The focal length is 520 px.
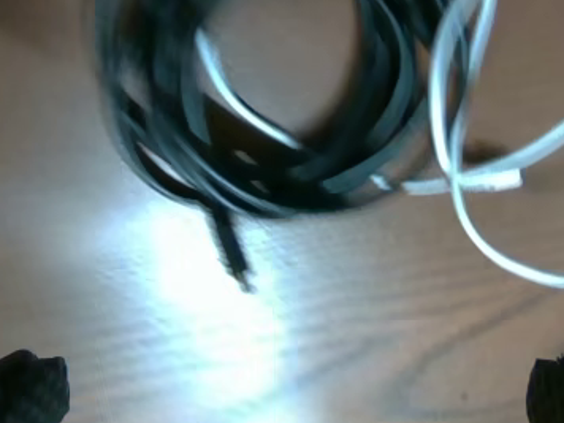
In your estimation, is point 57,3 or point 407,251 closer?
point 57,3

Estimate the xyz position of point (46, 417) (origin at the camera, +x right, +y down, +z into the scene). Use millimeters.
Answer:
(-45, 39, 100)

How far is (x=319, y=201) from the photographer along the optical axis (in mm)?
171

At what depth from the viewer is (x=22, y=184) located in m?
0.16

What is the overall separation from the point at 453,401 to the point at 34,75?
0.768 ft

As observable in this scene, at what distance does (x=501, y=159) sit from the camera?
0.645ft

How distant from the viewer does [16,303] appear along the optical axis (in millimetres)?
178

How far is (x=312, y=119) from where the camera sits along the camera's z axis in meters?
0.17

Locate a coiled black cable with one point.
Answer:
(265, 73)

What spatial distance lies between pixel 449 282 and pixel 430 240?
26 mm

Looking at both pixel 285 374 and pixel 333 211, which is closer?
pixel 333 211

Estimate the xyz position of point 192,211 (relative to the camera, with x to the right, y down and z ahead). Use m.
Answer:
(-0.030, 0.000, 0.177)

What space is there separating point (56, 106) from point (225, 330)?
4.05 inches

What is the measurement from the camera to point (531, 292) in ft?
0.77

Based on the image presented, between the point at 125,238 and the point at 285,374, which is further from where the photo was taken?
the point at 285,374

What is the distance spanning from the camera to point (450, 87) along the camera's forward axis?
0.17 meters

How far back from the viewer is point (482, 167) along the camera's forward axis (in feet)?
0.64

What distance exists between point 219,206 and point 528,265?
0.14 meters
